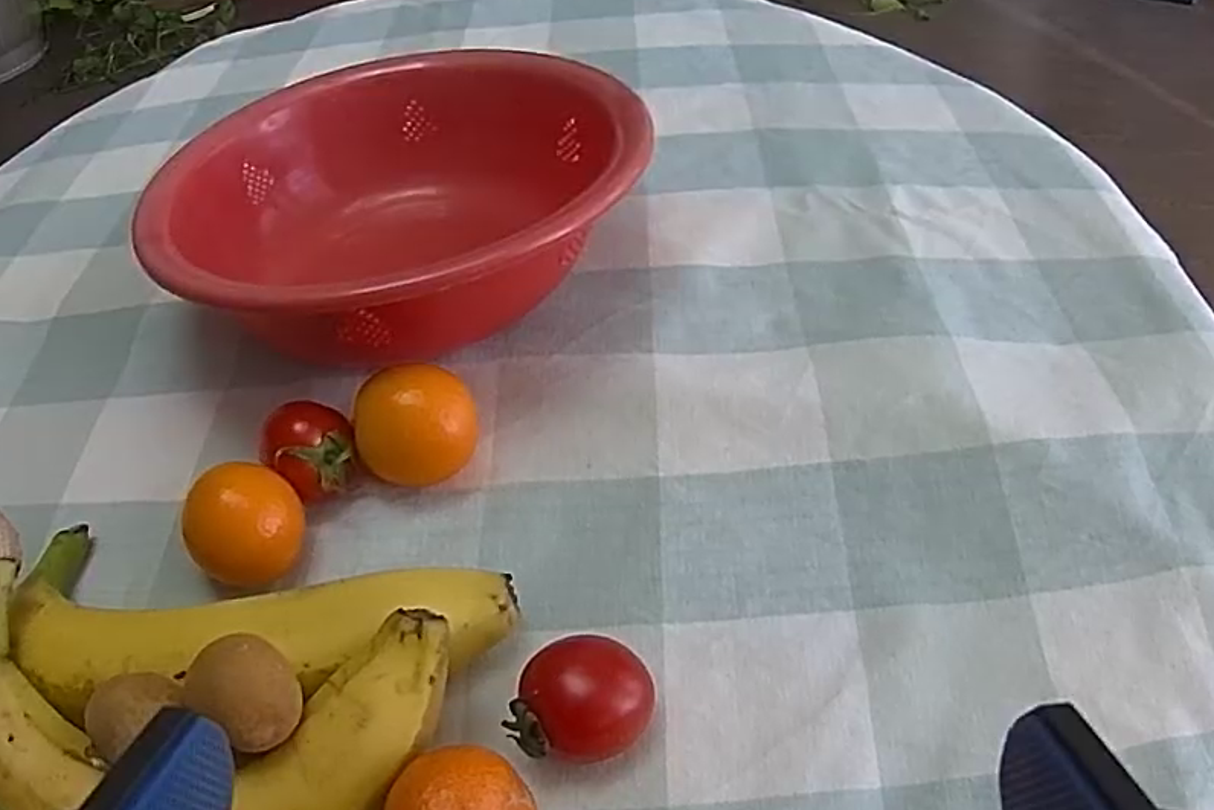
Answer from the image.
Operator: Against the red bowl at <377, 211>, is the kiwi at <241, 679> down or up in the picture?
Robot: down
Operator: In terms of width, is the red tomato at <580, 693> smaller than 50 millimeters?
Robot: yes
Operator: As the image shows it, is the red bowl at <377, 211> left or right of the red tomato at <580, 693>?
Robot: left
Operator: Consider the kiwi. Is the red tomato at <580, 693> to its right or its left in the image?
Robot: right
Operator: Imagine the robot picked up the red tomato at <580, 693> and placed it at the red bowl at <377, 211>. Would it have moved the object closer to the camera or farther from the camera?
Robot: farther
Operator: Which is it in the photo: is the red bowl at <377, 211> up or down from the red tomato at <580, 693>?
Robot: up
